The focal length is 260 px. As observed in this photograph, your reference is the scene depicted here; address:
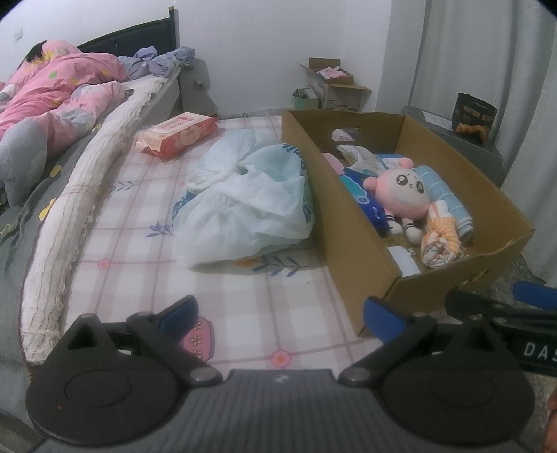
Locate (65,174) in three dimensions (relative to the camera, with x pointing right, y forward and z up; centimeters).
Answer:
(-49.1, 42.2, 14.4)

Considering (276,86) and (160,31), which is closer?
(160,31)

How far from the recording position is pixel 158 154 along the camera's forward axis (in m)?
0.517

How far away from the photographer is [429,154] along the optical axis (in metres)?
0.455

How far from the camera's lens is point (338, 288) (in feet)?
1.042

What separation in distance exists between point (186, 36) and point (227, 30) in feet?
0.987

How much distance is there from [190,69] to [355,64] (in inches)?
48.40

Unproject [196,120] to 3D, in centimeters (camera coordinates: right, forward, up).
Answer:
(-21.3, 56.8, 28.9)

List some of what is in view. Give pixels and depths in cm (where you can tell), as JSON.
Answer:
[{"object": "red-and-pink tissue pack", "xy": [177, 133], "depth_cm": 52.2}, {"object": "pink quilt", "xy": [58, 90]}, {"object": "white plastic bag", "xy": [243, 205], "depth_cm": 29.7}, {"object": "long white rolled cloth", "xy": [79, 201], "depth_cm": 34.7}]

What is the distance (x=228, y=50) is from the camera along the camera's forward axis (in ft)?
5.046

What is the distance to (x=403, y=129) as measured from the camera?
51.4 centimetres

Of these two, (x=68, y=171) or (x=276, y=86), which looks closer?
(x=68, y=171)

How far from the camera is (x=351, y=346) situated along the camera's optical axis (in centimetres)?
27.1

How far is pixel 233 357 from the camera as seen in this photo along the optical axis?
0.835 ft

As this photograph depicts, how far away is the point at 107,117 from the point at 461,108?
149.0cm

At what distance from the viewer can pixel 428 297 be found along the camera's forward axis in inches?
9.58

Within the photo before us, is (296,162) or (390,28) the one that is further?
(390,28)

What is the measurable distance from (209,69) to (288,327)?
78.62 inches
